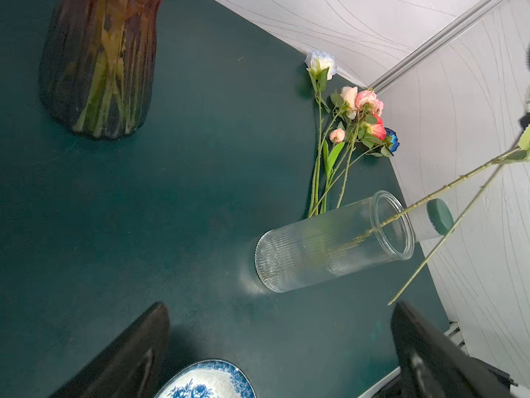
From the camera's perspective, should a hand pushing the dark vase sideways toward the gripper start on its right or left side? left
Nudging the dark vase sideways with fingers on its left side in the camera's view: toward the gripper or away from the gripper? toward the gripper
